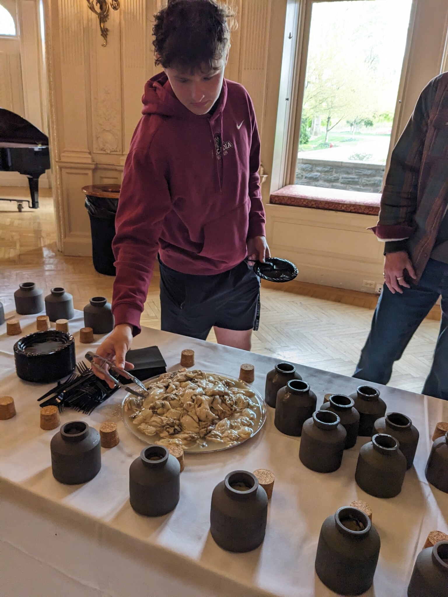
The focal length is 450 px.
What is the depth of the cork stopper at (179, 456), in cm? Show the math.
Opposite edges: (169, 445), (183, 470)
True size ≈ 5.9 cm
Size in the image = √((183 − 169)² + (470 − 445)²) = 29 px
Distance from the camera = focal length × true size / size in the image = 450 × 5.9 / 29 = 91.6 cm
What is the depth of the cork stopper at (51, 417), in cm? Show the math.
Opposite edges: (50, 405), (50, 430)
True size ≈ 5.7 cm
Size in the image = 430 − 405 = 25 px
Distance from the camera = focal length × true size / size in the image = 450 × 5.7 / 25 = 102.6 cm
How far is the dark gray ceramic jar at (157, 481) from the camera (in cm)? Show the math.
Opposite edges: (155, 445), (155, 516)
True size ≈ 12.9 cm
Size in the image = 516 − 445 = 71 px
Distance from the camera = focal length × true size / size in the image = 450 × 12.9 / 71 = 81.8 cm
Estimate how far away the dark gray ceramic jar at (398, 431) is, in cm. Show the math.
Opposite edges: (375, 420), (413, 460)
True size ≈ 11.6 cm
Size in the image = √((413 − 375)² + (460 − 420)²) = 55 px
Distance from the camera = focal length × true size / size in the image = 450 × 11.6 / 55 = 94.9 cm
